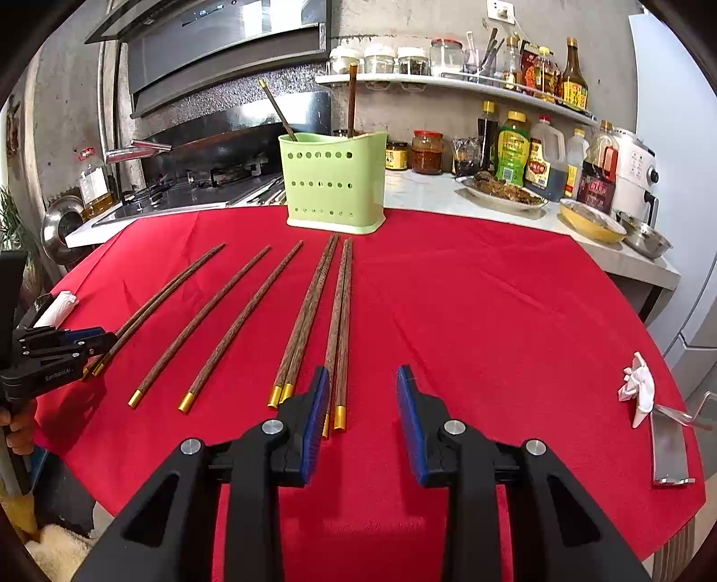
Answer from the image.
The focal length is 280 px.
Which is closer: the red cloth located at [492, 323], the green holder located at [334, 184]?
the red cloth
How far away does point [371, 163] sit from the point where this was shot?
31.6 centimetres
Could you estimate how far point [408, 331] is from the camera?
22.0 centimetres
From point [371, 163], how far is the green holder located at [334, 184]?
5.7 centimetres
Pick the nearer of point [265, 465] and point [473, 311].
point [265, 465]
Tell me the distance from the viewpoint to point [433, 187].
59.9 centimetres
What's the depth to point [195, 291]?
26.6 centimetres
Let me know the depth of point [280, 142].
31.8 centimetres
